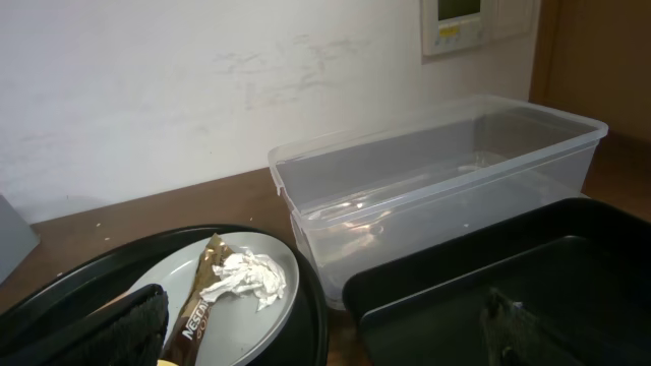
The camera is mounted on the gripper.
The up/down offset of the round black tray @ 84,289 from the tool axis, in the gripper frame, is 8 inches down.
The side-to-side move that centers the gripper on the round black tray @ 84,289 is 11 inches left.
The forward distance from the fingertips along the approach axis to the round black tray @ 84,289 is 9 inches.
